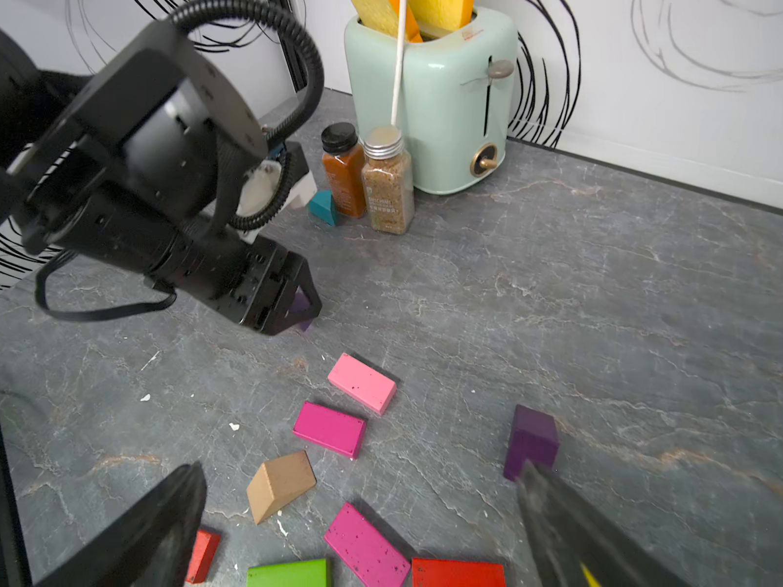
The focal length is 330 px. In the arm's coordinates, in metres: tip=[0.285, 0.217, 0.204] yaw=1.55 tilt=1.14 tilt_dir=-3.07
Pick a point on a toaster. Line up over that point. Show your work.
Toaster: at (441, 101)
Going straight down, the gripper lands at: (413, 536)
Offset right in the picture ≈ 0.070 m
Offset up in the picture ≈ 0.342 m
Picture right, in the arm's axes = (cos(yaw), sin(yaw)) = (cos(1.55), sin(1.55)) = (0.021, 1.000)
Picture up, in the arm's axes = (-sin(yaw), cos(yaw)) = (-1.000, 0.021)
Move = offset right × picture right + offset up × picture up = 0.070 × (0.021, 1.000) + 0.342 × (-1.000, 0.021) = (-0.341, 0.077) m
Target = tip + move = (0.285, 0.217) + (-0.341, 0.077) = (-0.056, 0.294) m
Distance to move = √((-0.341)² + 0.077²) = 0.350 m
Lined up already (within 0.02 m)? 0.350 ≥ 0.02, so no
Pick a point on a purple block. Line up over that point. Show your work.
Purple block: at (531, 441)
Going straight down, the gripper lands at: (413, 536)
Offset right in the picture ≈ 0.094 m
Offset up in the picture ≈ 0.052 m
Picture right, in the arm's axes = (cos(yaw), sin(yaw)) = (cos(1.55), sin(1.55)) = (0.021, 1.000)
Picture up, in the arm's axes = (-sin(yaw), cos(yaw)) = (-1.000, 0.021)
Move = offset right × picture right + offset up × picture up = 0.094 × (0.021, 1.000) + 0.052 × (-1.000, 0.021) = (-0.050, 0.095) m
Target = tip + move = (0.285, 0.217) + (-0.050, 0.095) = (0.235, 0.312) m
Distance to move = √((-0.050)² + 0.095²) = 0.107 m
Lined up already (within 0.02 m)? 0.107 ≥ 0.02, so no
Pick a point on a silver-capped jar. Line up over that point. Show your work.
Silver-capped jar: at (387, 179)
Going straight down, the gripper lands at: (413, 536)
Offset right in the picture ≈ 0.005 m, ignoring height (the point only appears left of the landing spot because of the viewpoint)
Offset up in the picture ≈ 0.297 m
Picture right, in the arm's axes = (cos(yaw), sin(yaw)) = (cos(1.55), sin(1.55)) = (0.021, 1.000)
Picture up, in the arm's axes = (-sin(yaw), cos(yaw)) = (-1.000, 0.021)
Move = offset right × picture right + offset up × picture up = 0.005 × (0.021, 1.000) + 0.297 × (-1.000, 0.021) = (-0.297, 0.011) m
Target = tip + move = (0.285, 0.217) + (-0.297, 0.011) = (-0.012, 0.228) m
Distance to move = √((-0.297)² + 0.011²) = 0.297 m
Lined up already (within 0.02 m)? 0.297 ≥ 0.02, so no
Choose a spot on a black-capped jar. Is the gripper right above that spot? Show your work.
Black-capped jar: at (343, 169)
Going straight down, the gripper lands at: (413, 536)
Offset right in the picture ≈ -0.048 m
Offset up in the picture ≈ 0.335 m
Picture right, in the arm's axes = (cos(yaw), sin(yaw)) = (cos(1.55), sin(1.55)) = (0.021, 1.000)
Picture up, in the arm's axes = (-sin(yaw), cos(yaw)) = (-1.000, 0.021)
Move = offset right × picture right + offset up × picture up = -0.048 × (0.021, 1.000) + 0.335 × (-1.000, 0.021) = (-0.336, -0.041) m
Target = tip + move = (0.285, 0.217) + (-0.336, -0.041) = (-0.051, 0.176) m
Distance to move = √((-0.336)² + (-0.041)²) = 0.338 m
Lined up (within 0.02 m)? 0.338 ≥ 0.02, so no
